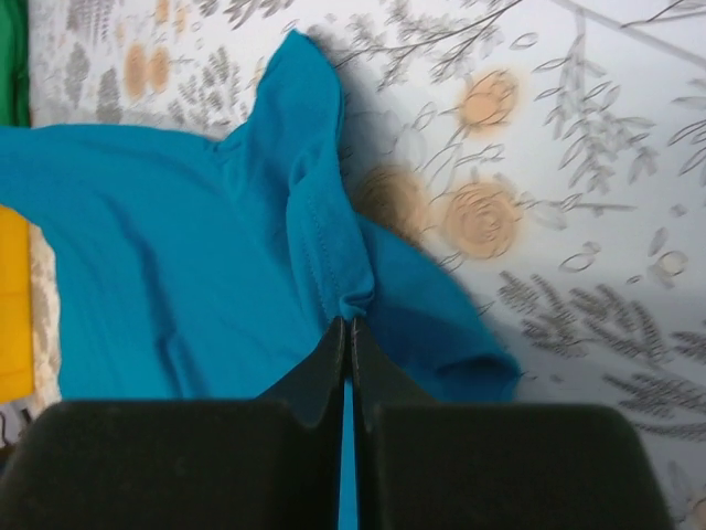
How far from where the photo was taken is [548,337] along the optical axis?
0.14 meters

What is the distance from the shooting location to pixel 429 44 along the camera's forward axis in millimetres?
156

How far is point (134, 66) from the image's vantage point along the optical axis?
323mm

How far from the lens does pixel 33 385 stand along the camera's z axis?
0.65 metres

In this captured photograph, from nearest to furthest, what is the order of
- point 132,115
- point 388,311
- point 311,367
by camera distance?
point 311,367
point 388,311
point 132,115

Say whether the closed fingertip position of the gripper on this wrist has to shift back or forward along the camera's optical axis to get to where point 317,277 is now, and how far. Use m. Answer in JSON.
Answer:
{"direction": "forward", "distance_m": 0.024}

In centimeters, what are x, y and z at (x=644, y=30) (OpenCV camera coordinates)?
(7.7, -6.3, 11.3)

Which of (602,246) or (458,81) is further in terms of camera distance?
(458,81)

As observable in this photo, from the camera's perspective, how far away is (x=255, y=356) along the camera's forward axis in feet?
0.83

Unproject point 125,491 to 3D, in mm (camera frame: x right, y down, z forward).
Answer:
(-16, 15, 30)

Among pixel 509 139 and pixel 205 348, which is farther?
pixel 205 348

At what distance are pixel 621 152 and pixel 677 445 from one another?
0.08 m

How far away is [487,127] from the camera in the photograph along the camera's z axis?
14.5 cm

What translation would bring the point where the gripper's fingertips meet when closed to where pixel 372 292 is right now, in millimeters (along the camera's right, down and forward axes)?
(8, -11, 11)

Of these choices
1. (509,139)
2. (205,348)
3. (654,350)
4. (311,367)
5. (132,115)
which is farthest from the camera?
(132,115)

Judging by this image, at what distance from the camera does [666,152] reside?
0.11 metres

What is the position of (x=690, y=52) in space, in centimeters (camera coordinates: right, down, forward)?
(8.4, -5.5, 10.8)

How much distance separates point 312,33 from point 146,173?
0.17m

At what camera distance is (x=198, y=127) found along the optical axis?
269 millimetres

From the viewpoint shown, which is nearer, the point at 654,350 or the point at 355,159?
the point at 654,350

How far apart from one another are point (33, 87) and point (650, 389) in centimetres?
65.8

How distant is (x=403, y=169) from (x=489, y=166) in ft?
0.12

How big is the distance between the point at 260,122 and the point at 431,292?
0.12 meters

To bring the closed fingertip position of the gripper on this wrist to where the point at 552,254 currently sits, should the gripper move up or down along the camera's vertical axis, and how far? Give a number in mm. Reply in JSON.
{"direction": "up", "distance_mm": 24}

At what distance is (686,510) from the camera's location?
0.384 ft

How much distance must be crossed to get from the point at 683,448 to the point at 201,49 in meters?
0.29

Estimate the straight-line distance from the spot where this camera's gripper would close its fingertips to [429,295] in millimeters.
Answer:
31
